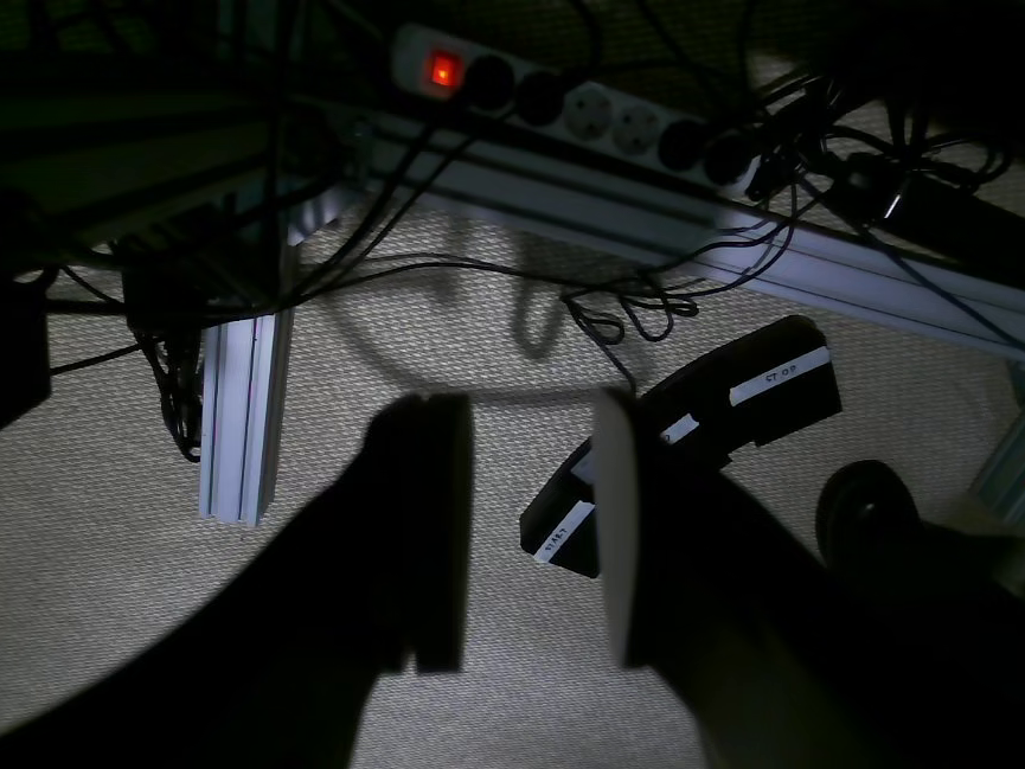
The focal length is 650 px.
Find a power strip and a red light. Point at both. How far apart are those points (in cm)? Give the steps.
Power strip: at (610, 122), depth ≈ 54.3 cm
Red light: at (442, 61), depth ≈ 51.9 cm
Difference across the image ≈ 14.3 cm
Depth difference = 54.3 - 51.9 = 2.4 cm
Distance = sqrt(difference across the image^2 + depth difference^2) = sqrt(14.3^2 + 2.4^2) = 14.5 cm
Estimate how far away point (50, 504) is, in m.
0.716
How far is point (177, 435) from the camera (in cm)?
65.5
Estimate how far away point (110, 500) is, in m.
0.719
